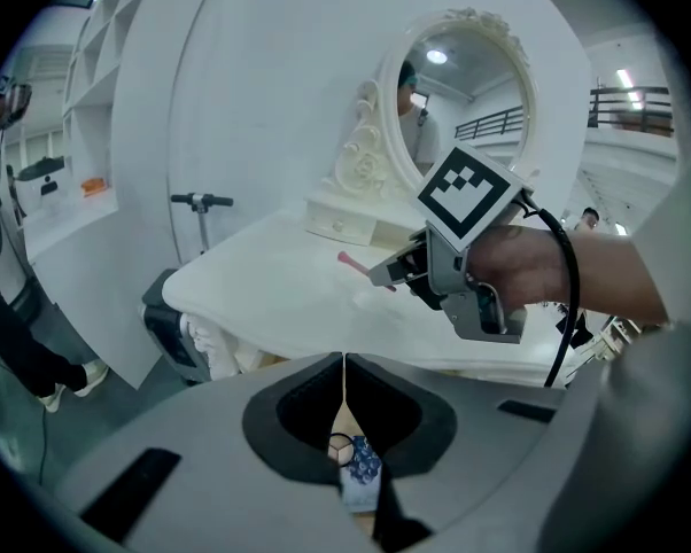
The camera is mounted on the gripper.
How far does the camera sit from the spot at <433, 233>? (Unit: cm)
~12.8 centimetres
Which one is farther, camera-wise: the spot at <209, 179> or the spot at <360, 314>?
The spot at <209, 179>
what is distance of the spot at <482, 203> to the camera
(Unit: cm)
~9.3 centimetres
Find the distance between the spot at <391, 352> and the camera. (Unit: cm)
~19.8 centimetres
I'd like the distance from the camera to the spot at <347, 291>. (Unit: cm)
~27.4 centimetres
